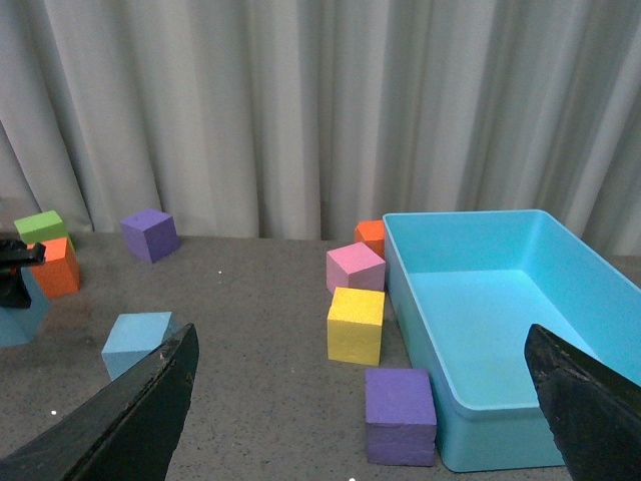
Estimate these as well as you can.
Input: To reach the teal bin at pixel x=475, y=276, does the yellow cube at pixel x=355, y=318 need to go left or right, judging by the image?
Output: right
Input: Is the yellow cube at pixel x=355, y=318 wider than 30 millimeters across? Write 1 for yes and 0 for no.
Output: 1
